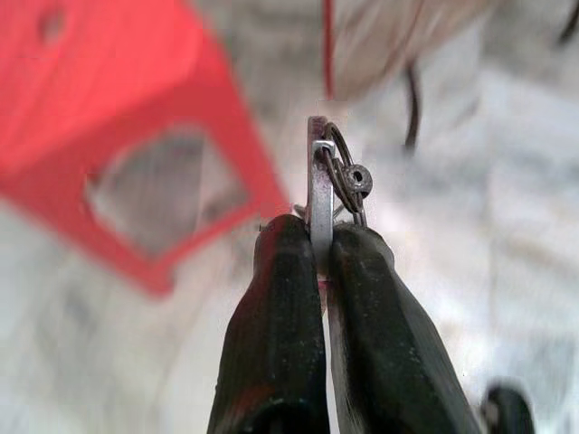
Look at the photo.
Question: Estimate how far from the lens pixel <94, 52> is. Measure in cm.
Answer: Maybe 37.6 cm.

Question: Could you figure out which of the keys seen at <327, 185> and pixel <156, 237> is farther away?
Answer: Pixel <156, 237> is the farther one.

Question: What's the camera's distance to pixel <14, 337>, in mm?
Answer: 799 mm.

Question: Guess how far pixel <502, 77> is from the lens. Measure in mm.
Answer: That's 864 mm.

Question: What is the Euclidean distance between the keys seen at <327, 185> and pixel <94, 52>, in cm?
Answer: About 39.2 cm.

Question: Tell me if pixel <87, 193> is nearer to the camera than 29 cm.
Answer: no

